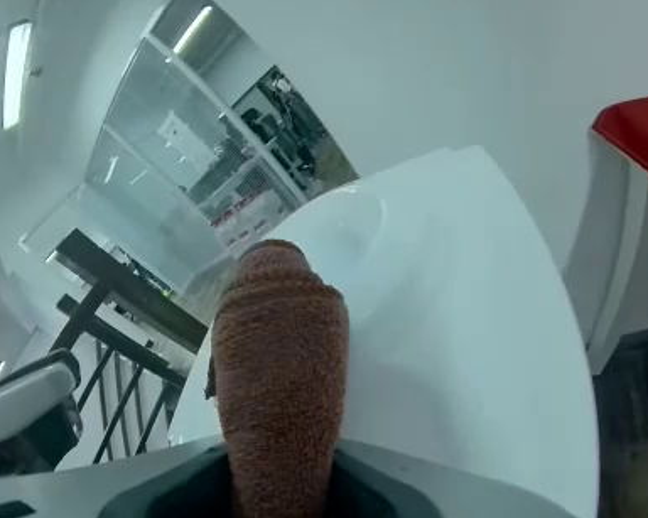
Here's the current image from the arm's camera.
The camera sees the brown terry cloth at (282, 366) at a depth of 0.07 m.
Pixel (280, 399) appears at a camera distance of 0.06 m.
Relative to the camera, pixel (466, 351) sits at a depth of 0.09 m.
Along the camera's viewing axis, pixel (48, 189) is 2.36 m out.
